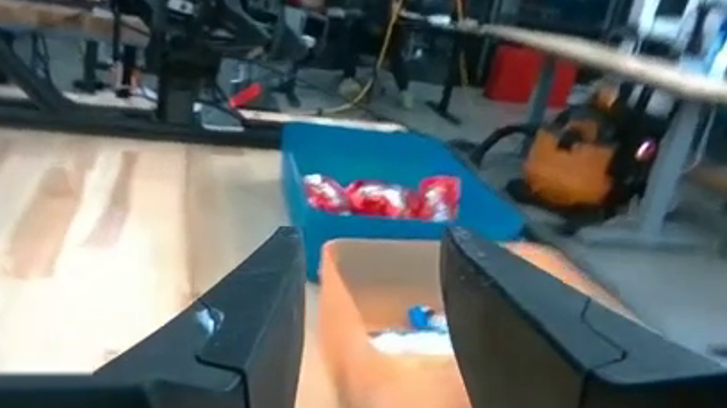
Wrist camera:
The camera is separated from the point at (364, 244) by 41 cm.
From the viewpoint of this photo, the point at (517, 138) is 394 cm away.
Measured in 3D, the distance from the point at (613, 75) to the point at (11, 364) is 263 cm.
Looking at the point at (669, 2) and the point at (635, 2), the camera sits closer to the point at (669, 2).
